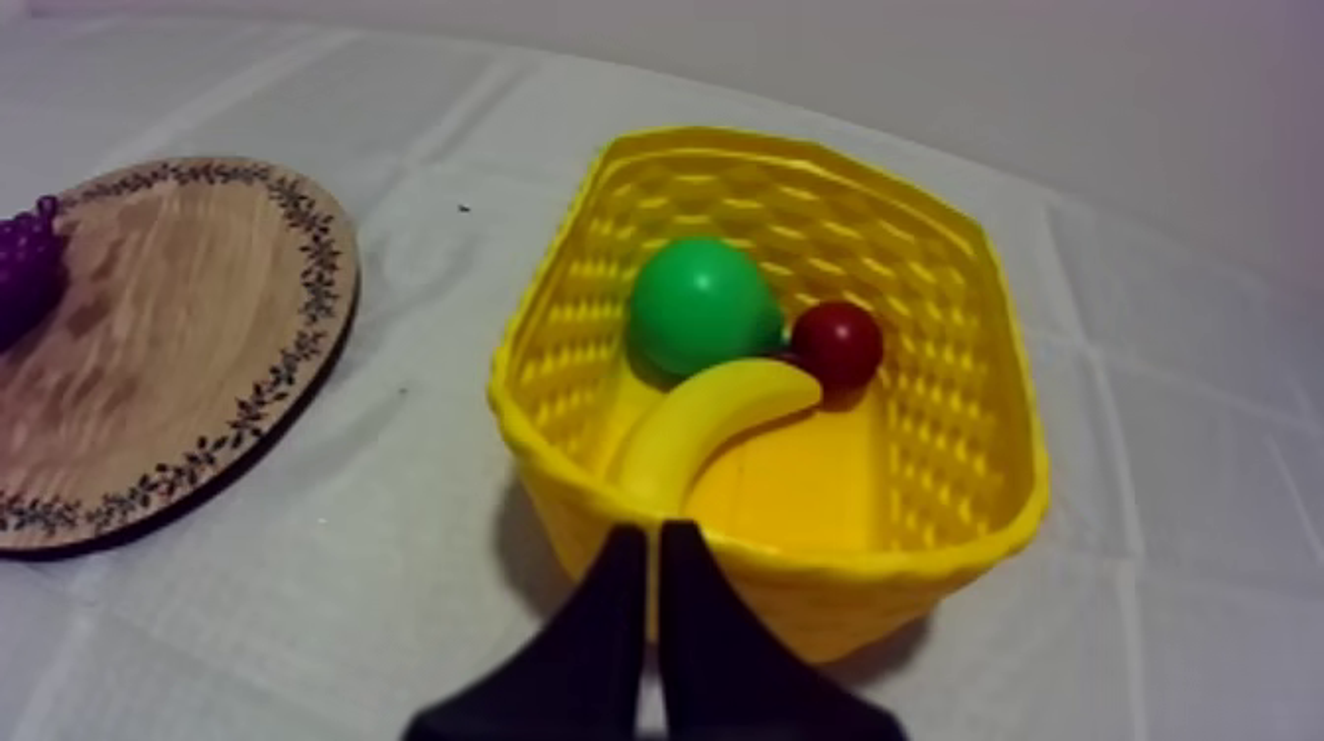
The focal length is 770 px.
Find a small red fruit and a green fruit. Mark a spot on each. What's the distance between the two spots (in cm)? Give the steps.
Small red fruit: pixel (838, 341), depth ≈ 36.1 cm
Green fruit: pixel (704, 306), depth ≈ 34.2 cm
Gap across the image ≈ 6.6 cm
Depth gap = 36.1 - 34.2 = 1.9 cm
Distance = sqrt(gap across the image^2 + depth gap^2) = sqrt(6.6^2 + 1.9^2) = 6.9 cm
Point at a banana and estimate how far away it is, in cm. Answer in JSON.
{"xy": [710, 424], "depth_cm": 32.2}
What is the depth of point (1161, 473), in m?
0.392
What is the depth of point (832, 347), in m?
0.361
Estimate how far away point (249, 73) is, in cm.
55.0
